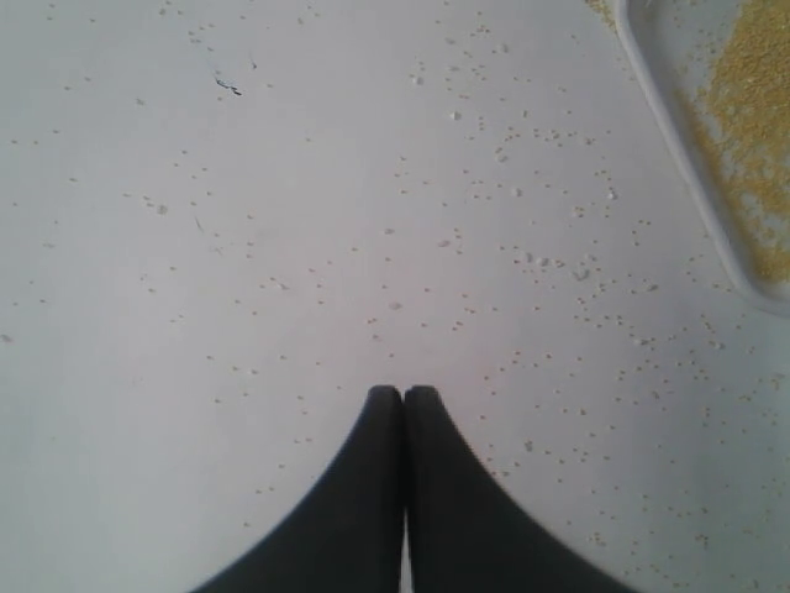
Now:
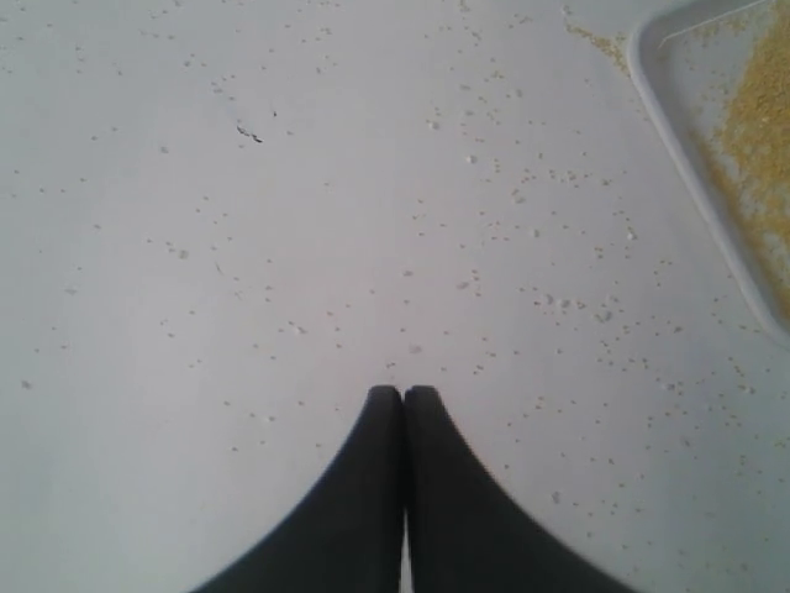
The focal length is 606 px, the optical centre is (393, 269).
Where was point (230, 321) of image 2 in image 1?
[211, 278]
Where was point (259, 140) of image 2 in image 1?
[239, 92]
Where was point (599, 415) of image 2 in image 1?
[573, 371]
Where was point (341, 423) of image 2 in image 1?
[323, 377]
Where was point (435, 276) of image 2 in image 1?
[417, 234]
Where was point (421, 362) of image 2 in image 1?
[402, 319]
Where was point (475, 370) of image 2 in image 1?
[455, 326]
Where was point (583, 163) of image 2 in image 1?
[567, 122]
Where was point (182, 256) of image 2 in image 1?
[160, 211]
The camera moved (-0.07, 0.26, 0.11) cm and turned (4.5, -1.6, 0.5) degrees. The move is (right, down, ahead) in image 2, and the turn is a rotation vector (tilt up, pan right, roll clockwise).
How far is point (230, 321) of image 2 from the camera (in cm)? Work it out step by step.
Same point in image 1: (211, 278)
Lens distortion: small
With the camera's turn undone = (211, 278) rotated by (-4.5, 1.6, -0.5) degrees = (229, 327)
Parallax in y = 327 - 321 = 6 px, too small to triangulate
Depth by eye ≈ 29.6 cm
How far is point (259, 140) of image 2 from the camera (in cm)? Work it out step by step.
Same point in image 1: (239, 92)
Lens distortion: small
With the camera's turn undone = (239, 92) rotated by (-4.5, 1.6, -0.5) degrees = (258, 145)
Parallax in y = 145 - 140 = 5 px, too small to triangulate
Depth by eye ≈ 31.2 cm
